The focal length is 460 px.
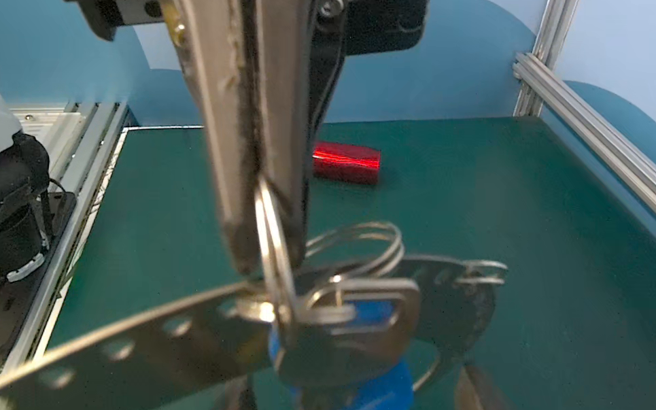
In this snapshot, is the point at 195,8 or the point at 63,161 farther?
the point at 63,161

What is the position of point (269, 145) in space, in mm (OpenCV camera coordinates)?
(-8, -8, 64)

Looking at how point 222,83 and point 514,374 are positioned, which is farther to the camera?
point 514,374

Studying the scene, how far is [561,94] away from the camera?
707mm

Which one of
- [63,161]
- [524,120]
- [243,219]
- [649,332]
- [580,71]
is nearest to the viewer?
[243,219]

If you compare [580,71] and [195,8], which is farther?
[580,71]

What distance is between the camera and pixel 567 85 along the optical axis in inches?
29.80

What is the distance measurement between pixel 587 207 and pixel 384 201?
0.295 meters

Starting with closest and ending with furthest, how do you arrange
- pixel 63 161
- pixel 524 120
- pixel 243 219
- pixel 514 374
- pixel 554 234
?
pixel 243 219
pixel 514 374
pixel 554 234
pixel 63 161
pixel 524 120

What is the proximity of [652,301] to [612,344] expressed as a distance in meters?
0.095

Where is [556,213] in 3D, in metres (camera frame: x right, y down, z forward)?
(0.320, 0.006, 0.633)

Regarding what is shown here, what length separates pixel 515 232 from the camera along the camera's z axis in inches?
23.68

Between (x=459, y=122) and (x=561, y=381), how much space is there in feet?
1.463

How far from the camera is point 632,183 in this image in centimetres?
57.6

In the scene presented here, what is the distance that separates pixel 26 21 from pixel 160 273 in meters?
0.442

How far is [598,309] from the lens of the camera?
52.3 centimetres

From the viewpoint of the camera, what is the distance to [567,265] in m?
0.566

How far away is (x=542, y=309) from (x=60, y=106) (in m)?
0.760

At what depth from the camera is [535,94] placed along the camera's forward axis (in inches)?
29.84

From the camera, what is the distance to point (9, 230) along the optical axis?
464 millimetres

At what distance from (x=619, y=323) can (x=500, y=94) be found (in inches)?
17.97

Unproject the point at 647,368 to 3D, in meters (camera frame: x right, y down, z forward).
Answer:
(0.322, 0.150, 0.475)

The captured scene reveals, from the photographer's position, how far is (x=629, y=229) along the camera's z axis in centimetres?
61.8
